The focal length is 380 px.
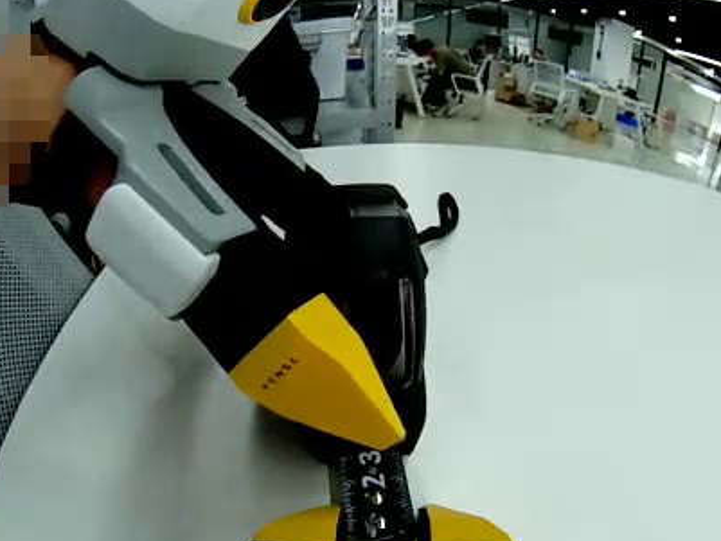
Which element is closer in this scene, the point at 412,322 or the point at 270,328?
the point at 270,328

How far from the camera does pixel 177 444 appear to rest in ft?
0.46

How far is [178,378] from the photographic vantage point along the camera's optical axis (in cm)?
17.3

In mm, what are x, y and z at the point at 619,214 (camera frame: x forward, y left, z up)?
(329, -267, 67)

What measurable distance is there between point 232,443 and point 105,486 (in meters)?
0.07

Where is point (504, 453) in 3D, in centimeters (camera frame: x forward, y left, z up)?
(13.1, -5.7, -7.2)

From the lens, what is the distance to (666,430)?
12.9cm

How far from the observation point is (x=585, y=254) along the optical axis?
10.16 inches

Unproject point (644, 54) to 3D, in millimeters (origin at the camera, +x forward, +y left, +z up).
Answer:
(3372, -3597, 3044)

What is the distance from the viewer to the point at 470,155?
444mm

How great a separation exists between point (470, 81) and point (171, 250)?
12.511ft

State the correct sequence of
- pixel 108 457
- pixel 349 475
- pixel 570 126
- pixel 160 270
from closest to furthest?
pixel 160 270 < pixel 349 475 < pixel 108 457 < pixel 570 126

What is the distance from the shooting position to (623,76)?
11.835ft

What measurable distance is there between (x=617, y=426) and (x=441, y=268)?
14.1cm

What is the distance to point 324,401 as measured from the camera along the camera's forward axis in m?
0.09

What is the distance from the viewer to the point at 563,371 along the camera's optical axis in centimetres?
16.5

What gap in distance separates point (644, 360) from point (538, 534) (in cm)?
12.7

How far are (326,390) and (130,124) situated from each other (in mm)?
86

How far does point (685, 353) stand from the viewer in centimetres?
17.0

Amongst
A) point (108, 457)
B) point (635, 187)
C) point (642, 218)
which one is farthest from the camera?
point (635, 187)

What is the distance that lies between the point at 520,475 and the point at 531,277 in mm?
141

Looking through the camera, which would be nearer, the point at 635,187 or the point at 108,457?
the point at 108,457
